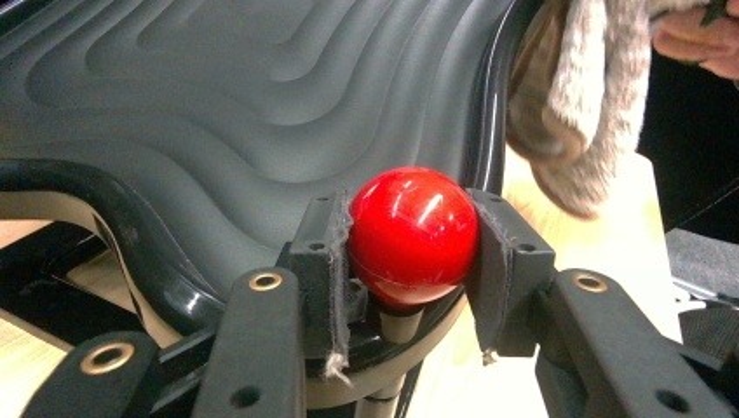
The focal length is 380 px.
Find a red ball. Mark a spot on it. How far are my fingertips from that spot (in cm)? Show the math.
Where the fingertips would meet: pixel (401, 234), depth ~ 11.4 cm
Red ball: pixel (412, 244), depth ~ 8.4 cm
Ahead = object depth - fingertip depth = 8.4 - 11.4 = -3.0 cm
Right of the fingertips ~ 0.0 cm
Down from the fingertips ~ 0.0 cm
Straight-line distance = sqrt(ahead**2 + right**2 + down**2) = sqrt((-3.0)**2 + 0.0**2 + 0.0**2) = 3.0 cm
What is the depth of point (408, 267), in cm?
8.4
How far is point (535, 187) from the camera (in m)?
0.396
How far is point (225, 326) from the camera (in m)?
0.061
